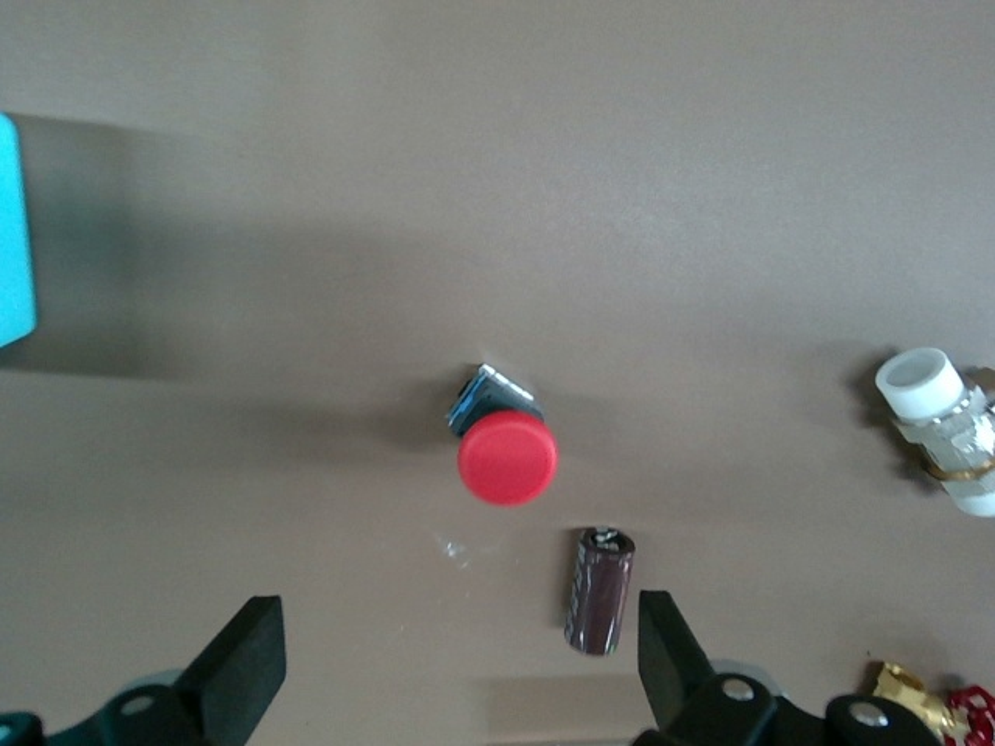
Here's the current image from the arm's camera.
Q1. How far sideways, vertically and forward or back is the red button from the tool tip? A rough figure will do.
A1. right by 13 mm, up by 28 mm, forward by 66 mm

